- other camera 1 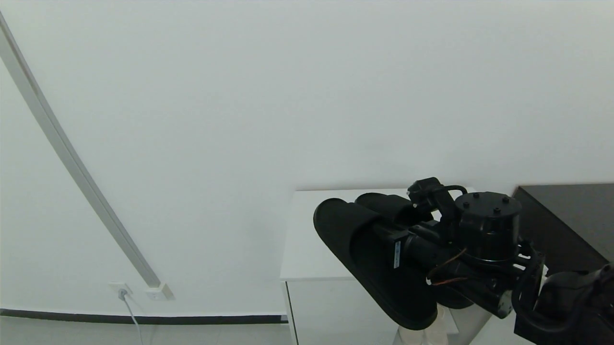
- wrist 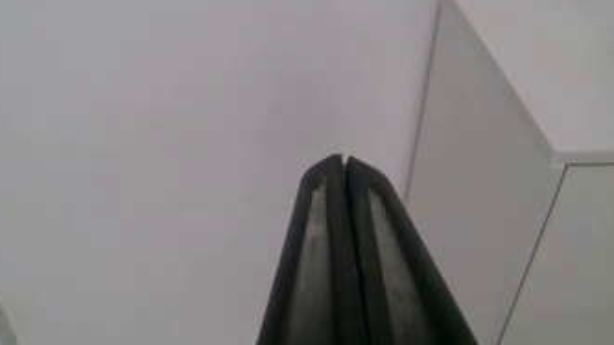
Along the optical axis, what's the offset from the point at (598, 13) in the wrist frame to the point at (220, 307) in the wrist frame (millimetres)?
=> 365 mm
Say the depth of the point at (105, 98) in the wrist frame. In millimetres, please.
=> 694 mm
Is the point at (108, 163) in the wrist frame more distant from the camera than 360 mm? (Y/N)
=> Y
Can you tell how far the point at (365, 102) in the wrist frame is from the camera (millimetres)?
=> 725 mm
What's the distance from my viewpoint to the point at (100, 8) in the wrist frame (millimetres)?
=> 630 mm
